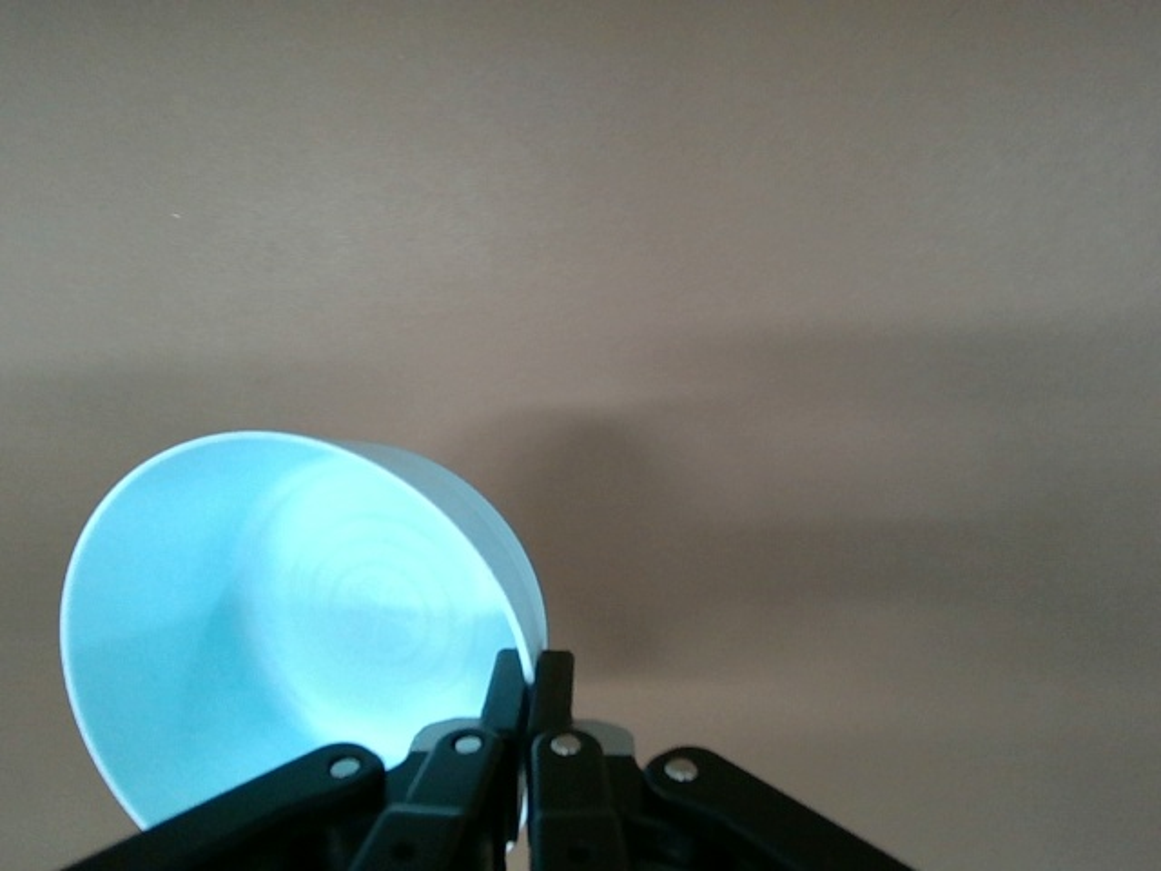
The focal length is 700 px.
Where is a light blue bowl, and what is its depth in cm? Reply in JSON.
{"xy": [280, 594], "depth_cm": 19.9}
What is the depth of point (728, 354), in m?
0.274
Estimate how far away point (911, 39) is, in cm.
24.7
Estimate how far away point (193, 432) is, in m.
0.305
